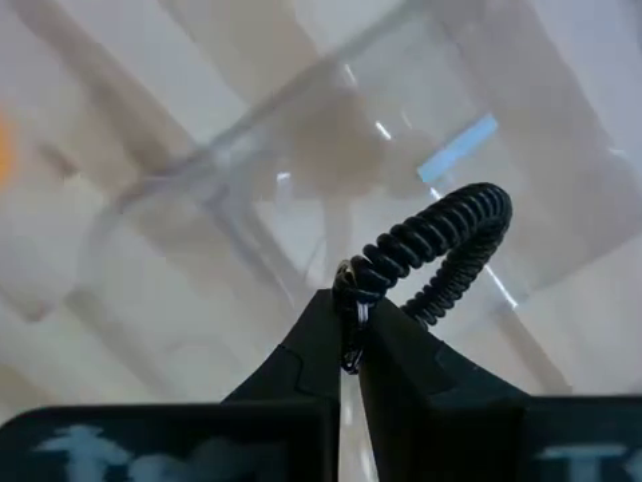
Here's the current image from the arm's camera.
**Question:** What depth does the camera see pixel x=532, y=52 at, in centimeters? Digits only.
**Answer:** 20.7

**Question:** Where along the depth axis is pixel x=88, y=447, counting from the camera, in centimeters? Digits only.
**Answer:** 3.5

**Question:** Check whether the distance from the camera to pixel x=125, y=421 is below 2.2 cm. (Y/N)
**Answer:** N

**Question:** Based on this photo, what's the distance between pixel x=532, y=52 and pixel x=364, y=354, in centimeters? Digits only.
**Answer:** 18.7

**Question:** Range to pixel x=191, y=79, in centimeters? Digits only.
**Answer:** 21.0

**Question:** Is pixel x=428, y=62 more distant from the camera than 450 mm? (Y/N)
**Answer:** N

